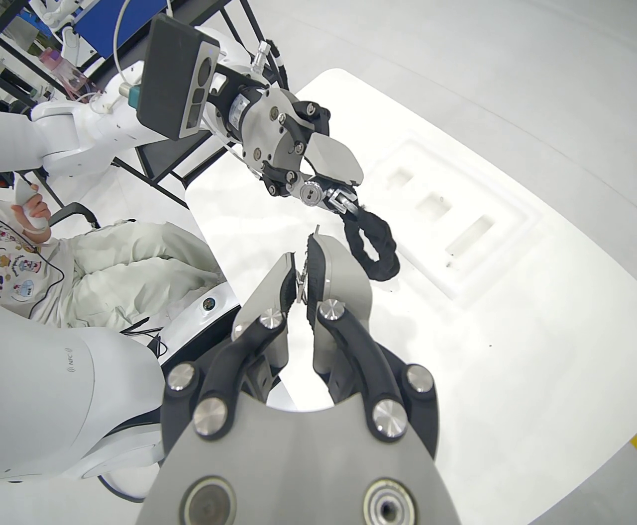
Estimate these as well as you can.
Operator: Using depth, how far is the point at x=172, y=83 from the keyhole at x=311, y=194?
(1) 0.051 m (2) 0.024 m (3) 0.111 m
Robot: 3
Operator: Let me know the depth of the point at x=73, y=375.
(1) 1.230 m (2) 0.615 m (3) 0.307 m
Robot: 3
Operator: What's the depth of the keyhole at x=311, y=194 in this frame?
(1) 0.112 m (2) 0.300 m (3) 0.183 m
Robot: 3
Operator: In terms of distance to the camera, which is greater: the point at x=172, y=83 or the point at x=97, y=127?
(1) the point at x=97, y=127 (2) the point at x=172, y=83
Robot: 1
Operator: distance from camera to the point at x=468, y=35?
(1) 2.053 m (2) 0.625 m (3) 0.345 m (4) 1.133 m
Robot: 4
